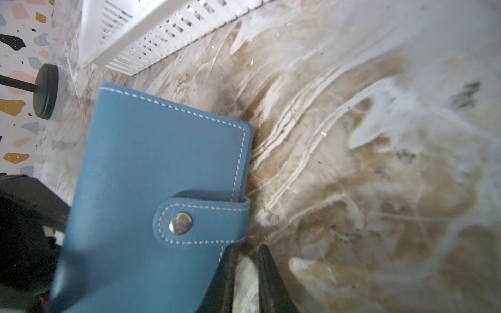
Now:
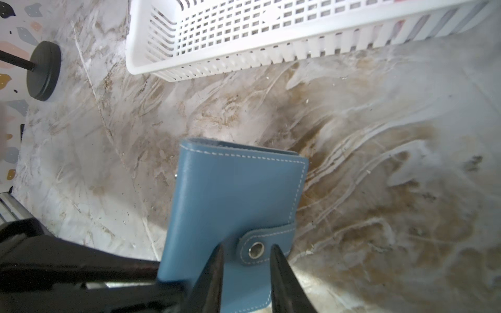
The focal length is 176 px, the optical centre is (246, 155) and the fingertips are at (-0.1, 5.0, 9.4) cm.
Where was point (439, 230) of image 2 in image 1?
[425, 202]
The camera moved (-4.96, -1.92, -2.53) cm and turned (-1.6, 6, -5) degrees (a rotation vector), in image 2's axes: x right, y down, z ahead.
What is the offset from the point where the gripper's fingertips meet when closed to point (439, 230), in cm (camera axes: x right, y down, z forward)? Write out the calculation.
In image 1: (425, 202)
Lens distortion: small
Corrected for the turn = (425, 202) rotated by (1.6, -6, 5) degrees = (386, 206)
Parallax in x = 386 - 439 = -53 px
Pixels from centre = 386 - 246 = 140 px
Depth = (focal length * move right - pixels from centre * move ahead) / parallax = (176 * (-4.96) - 140 * (-2.53)) / (-53) = (-872.96 - (-354.2)) / (-53) = -518.76 / (-53) = 9.8 cm
Right of the camera: about 10.8 cm
Down from the camera: about 3.9 cm
Offset = (right, down, depth) - fingertips = (10.8, 3.9, 9.8) - (-0.1, 5.0, 9.4) = (10.9, -1.1, 0.4) cm
Between the fingers? no
